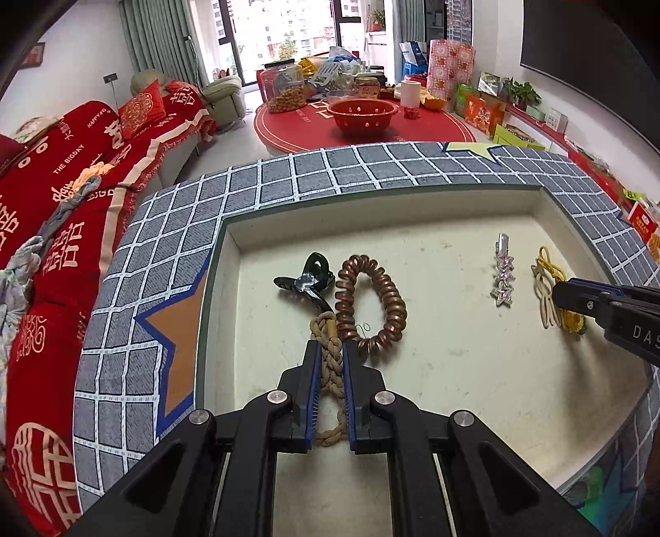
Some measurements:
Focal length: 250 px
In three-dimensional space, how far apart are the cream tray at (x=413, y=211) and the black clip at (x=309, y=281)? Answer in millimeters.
98 millimeters
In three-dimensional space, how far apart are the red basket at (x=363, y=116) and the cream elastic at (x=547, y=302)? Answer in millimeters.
530 millimeters
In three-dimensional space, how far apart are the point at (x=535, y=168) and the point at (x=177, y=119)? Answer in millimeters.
1796 millimeters
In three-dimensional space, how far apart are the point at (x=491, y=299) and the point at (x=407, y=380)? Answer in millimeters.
80 millimeters
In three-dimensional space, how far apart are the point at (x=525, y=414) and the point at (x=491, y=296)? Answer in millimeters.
82 millimeters
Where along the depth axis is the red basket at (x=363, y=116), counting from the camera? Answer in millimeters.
484 millimeters
